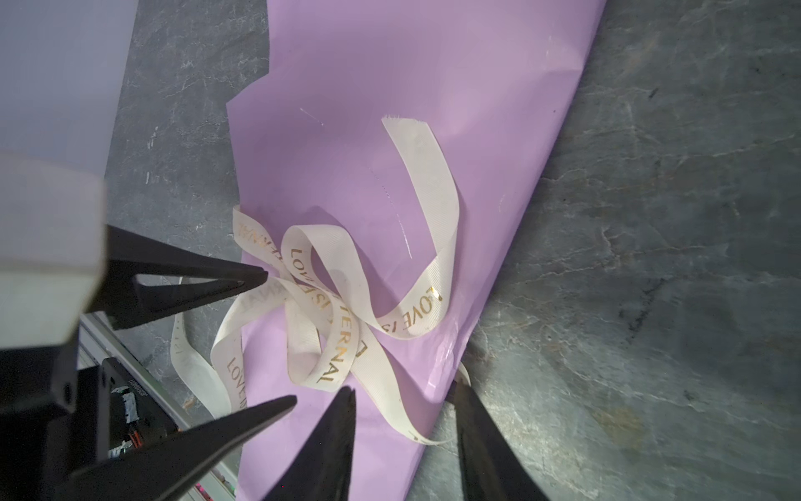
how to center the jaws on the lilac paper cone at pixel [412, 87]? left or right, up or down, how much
7 mm right, 89 mm up
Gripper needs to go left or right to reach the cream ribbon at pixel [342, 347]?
Left
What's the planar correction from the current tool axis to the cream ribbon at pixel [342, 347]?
37 mm left, 49 mm down
